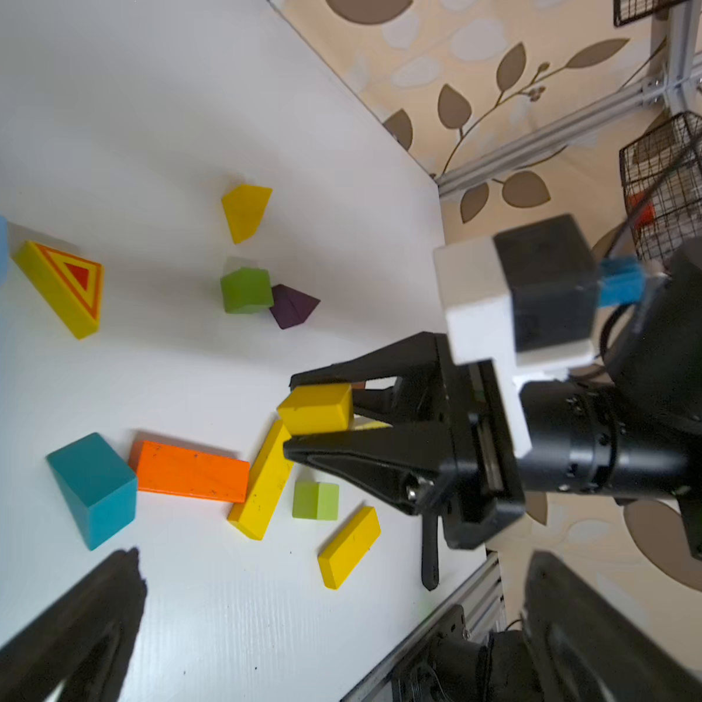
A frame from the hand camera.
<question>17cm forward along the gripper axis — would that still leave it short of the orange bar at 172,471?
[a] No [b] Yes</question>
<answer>[a]</answer>
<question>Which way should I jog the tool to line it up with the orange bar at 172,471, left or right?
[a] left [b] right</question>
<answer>[a]</answer>
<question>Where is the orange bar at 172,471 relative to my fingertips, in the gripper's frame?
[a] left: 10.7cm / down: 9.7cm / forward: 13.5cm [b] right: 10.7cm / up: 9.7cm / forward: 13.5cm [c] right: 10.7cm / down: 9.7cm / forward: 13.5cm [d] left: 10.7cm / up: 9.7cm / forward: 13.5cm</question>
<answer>[a]</answer>
